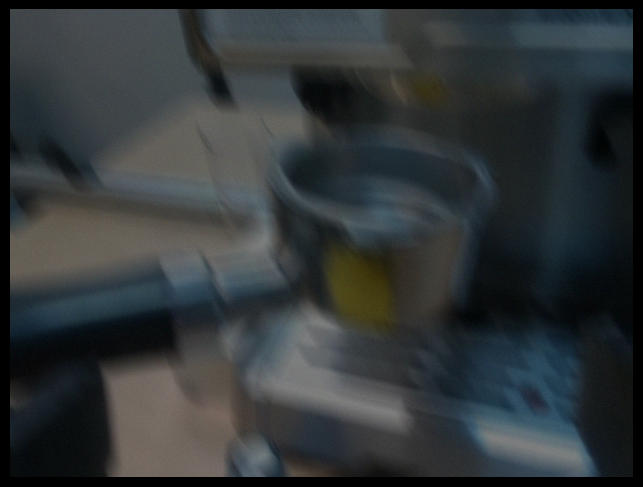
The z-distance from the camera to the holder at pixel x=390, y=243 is 14 cm.
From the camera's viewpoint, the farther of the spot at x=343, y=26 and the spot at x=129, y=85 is the spot at x=129, y=85.
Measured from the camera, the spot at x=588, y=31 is 19 cm away.
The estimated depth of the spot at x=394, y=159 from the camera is 19 cm.
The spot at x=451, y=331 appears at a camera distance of 35 cm.
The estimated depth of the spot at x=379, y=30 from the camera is 21 cm.
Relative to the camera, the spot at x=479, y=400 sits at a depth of 31 cm.
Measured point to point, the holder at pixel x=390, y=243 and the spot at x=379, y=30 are 10 cm apart.
